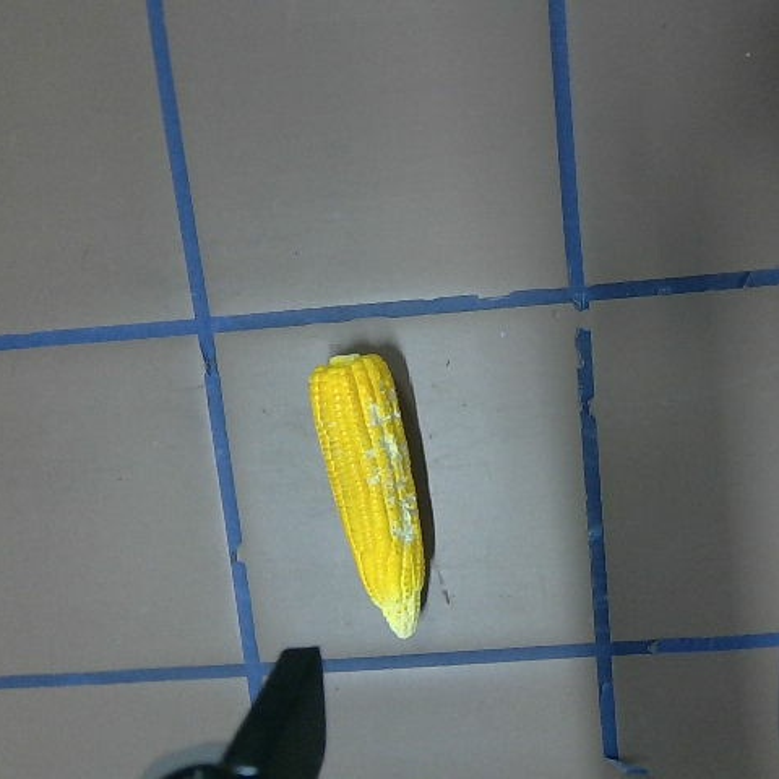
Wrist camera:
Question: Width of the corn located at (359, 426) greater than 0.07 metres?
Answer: No

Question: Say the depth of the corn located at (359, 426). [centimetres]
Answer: 43.7 centimetres

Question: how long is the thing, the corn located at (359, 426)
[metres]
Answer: 0.185 metres

